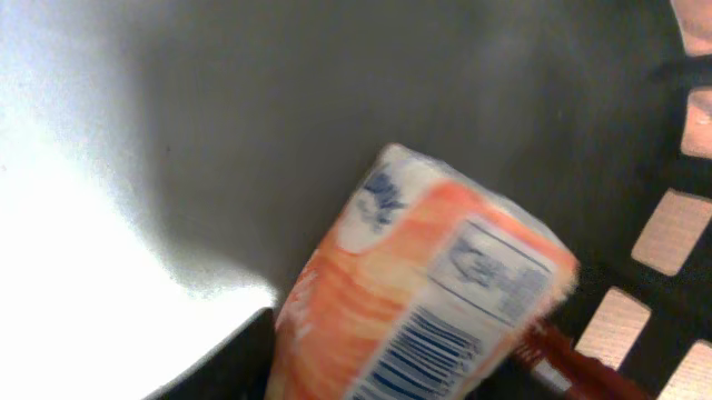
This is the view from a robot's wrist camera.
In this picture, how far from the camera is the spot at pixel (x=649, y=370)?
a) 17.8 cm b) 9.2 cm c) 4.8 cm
b
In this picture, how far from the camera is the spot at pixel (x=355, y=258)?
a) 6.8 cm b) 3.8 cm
a
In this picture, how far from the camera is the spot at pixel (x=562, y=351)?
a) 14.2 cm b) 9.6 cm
b
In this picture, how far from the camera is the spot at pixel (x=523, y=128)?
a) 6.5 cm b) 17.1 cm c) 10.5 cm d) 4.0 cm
c
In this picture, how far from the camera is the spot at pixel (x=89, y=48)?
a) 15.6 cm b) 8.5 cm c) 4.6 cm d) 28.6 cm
b
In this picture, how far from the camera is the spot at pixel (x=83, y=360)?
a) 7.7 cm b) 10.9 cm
b
